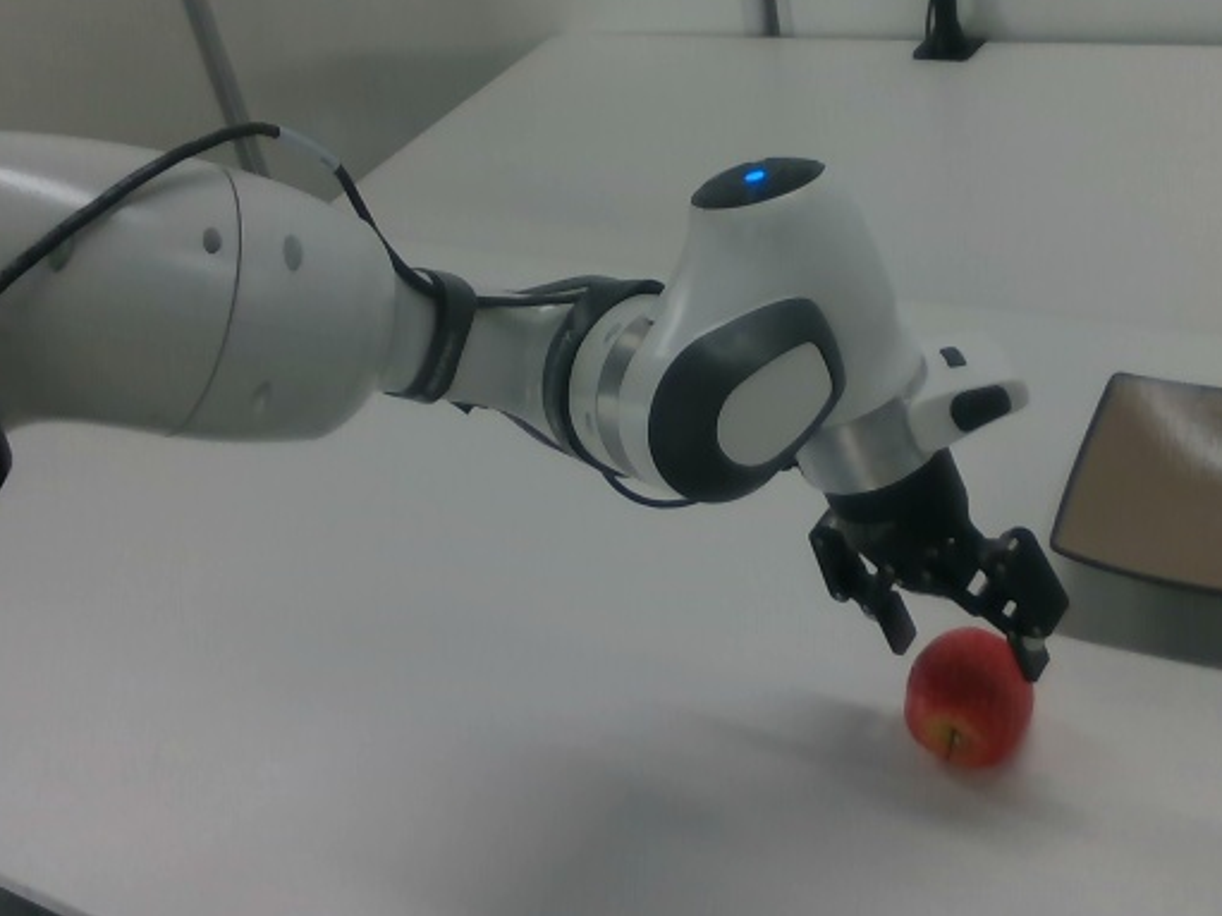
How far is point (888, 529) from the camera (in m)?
0.792
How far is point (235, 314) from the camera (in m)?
0.534
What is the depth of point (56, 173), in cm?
51.4
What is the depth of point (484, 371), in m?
0.740
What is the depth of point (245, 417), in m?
0.553
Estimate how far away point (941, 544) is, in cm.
81.0
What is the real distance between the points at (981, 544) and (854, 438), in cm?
11.4
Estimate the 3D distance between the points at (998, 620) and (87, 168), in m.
0.547
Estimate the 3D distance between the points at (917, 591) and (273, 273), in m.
0.465
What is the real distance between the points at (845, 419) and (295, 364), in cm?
31.1
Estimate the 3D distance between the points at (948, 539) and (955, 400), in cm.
8.7
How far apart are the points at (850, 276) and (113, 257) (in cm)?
35.5
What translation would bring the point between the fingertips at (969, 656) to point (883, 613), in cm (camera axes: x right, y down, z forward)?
-5.1, -2.4, 1.0
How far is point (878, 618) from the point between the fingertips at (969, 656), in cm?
5.9
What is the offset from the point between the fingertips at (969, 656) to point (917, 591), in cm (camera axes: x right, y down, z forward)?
-3.8, -4.4, -3.0
